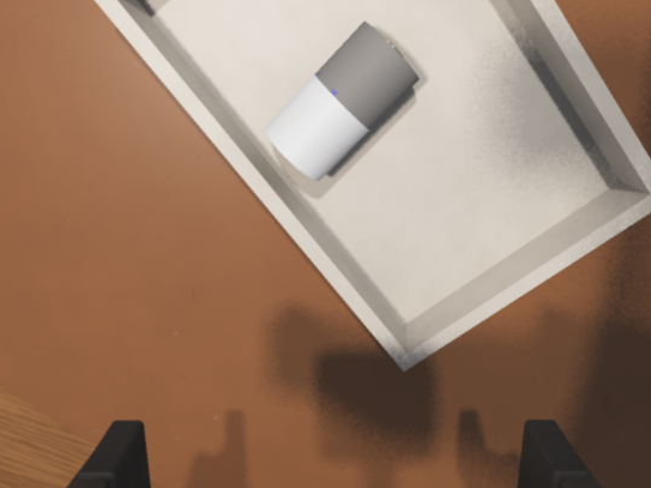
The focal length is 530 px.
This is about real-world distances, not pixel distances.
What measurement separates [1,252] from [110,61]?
0.115m

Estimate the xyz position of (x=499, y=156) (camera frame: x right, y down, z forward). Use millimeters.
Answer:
(81, -41, 247)

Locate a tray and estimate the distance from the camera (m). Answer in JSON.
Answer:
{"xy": [444, 161], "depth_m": 0.248}

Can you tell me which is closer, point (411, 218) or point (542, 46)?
point (542, 46)

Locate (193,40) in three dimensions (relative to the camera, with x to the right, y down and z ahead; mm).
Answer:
(-59, -91, 236)

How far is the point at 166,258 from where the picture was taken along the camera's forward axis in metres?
0.273

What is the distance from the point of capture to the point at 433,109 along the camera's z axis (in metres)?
0.241

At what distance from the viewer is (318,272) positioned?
27.2 centimetres

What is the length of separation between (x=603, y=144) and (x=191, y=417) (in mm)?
255

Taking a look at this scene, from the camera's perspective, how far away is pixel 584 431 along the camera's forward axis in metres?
0.296

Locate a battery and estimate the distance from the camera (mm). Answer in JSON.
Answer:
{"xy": [341, 102], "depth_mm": 210}

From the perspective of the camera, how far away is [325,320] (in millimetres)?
281

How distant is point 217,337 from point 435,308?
11.6cm

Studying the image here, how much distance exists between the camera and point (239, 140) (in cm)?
23.1

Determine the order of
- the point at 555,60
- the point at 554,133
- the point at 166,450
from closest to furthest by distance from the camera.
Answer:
the point at 555,60 < the point at 554,133 < the point at 166,450

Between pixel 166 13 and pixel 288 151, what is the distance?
85 millimetres

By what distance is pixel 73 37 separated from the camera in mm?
241

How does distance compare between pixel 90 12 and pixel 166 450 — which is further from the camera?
pixel 166 450

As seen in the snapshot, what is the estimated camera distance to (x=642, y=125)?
242 mm
